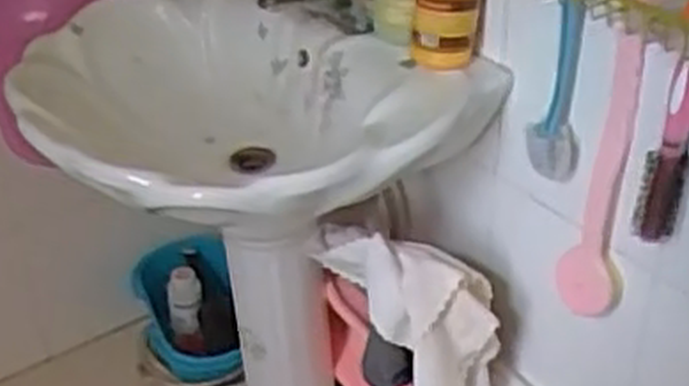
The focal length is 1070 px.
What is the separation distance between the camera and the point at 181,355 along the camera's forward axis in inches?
72.87

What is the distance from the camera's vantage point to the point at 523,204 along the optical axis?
1.270 metres

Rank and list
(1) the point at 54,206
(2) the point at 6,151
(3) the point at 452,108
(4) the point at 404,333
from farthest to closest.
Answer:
1. (1) the point at 54,206
2. (2) the point at 6,151
3. (4) the point at 404,333
4. (3) the point at 452,108

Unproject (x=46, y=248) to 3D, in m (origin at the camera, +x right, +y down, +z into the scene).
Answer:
(-0.522, 0.098, 1.849)

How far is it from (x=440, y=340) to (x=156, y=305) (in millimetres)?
782

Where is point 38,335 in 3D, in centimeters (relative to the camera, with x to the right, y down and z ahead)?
(-55.9, 26.0, 191.6)

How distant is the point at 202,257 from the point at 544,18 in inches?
34.41

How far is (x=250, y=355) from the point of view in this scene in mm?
1490

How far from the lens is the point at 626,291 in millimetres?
1219

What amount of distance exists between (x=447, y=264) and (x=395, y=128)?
0.645 feet

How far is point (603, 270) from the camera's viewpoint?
3.864 feet

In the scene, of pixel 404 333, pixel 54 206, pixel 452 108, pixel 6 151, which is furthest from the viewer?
pixel 54 206

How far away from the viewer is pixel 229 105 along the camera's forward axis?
52.98 inches

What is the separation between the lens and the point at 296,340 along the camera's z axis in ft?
4.879

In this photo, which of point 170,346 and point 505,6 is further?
point 170,346

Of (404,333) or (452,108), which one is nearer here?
(452,108)

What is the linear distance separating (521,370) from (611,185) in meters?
0.347

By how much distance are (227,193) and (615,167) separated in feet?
1.370

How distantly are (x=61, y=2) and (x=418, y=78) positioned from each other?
64.3 centimetres

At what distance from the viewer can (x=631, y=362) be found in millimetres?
1262

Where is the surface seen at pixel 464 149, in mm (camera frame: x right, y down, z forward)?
(147, -53, 1321)

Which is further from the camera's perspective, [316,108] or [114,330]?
[114,330]

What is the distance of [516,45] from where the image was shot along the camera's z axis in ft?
4.038
